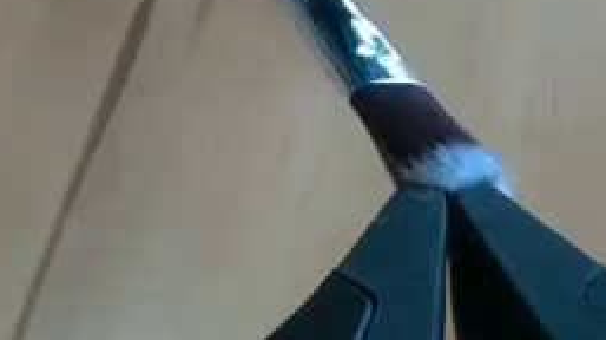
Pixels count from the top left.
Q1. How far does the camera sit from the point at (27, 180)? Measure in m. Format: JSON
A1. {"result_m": 0.162}

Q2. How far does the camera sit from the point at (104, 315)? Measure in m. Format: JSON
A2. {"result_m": 0.154}

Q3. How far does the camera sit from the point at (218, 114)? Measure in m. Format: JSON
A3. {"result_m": 0.168}

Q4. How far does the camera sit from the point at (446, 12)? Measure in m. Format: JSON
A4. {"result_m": 0.178}

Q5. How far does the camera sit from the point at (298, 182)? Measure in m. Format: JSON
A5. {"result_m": 0.164}

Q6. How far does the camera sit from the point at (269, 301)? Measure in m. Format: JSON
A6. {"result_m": 0.156}

